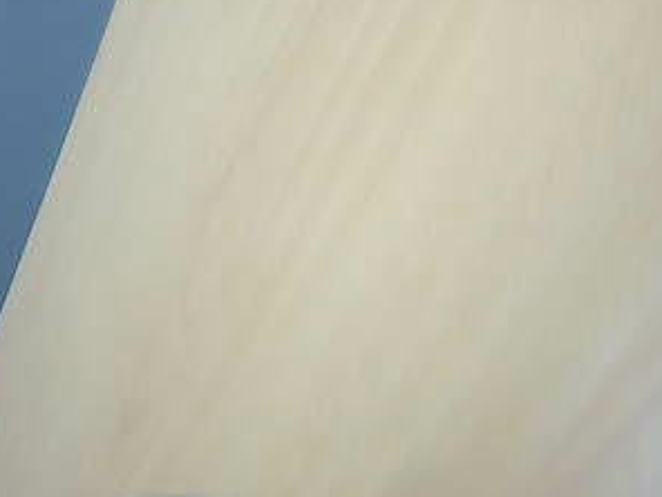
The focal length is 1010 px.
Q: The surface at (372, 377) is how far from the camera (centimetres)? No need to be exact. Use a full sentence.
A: The camera is separated from the surface at (372, 377) by 24 cm.
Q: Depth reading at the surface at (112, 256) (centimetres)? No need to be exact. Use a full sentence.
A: The depth of the surface at (112, 256) is 41 cm.
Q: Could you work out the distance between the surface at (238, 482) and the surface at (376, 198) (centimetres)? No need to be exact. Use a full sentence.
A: The actual distance between the surface at (238, 482) and the surface at (376, 198) is close to 9 cm.
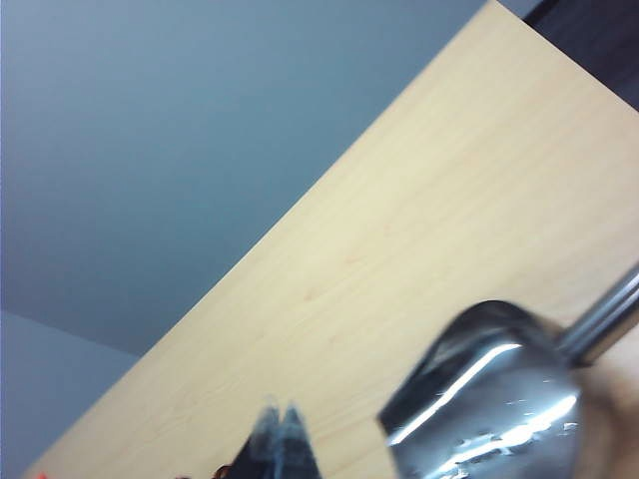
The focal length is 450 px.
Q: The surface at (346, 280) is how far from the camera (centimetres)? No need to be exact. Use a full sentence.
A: The camera is separated from the surface at (346, 280) by 48 cm.
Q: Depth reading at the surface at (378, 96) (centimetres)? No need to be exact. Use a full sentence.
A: The depth of the surface at (378, 96) is 160 cm.
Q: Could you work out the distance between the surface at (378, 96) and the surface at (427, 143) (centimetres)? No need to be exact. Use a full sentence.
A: The actual distance between the surface at (378, 96) and the surface at (427, 143) is close to 119 cm.
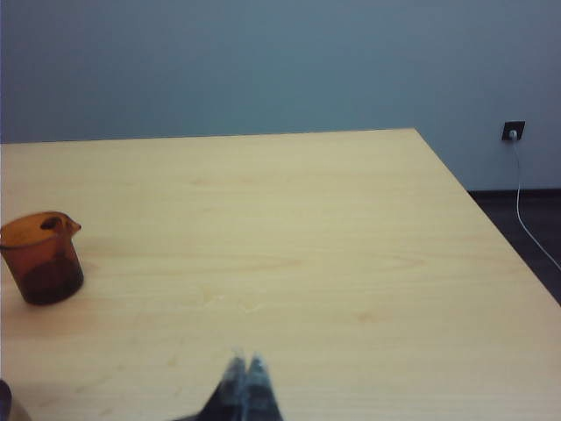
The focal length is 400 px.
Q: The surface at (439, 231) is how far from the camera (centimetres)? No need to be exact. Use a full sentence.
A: The camera is separated from the surface at (439, 231) by 41 cm.
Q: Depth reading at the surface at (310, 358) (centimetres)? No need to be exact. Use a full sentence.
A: The depth of the surface at (310, 358) is 28 cm.
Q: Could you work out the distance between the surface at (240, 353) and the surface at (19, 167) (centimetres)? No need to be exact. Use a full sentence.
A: The actual distance between the surface at (240, 353) and the surface at (19, 167) is close to 53 cm.
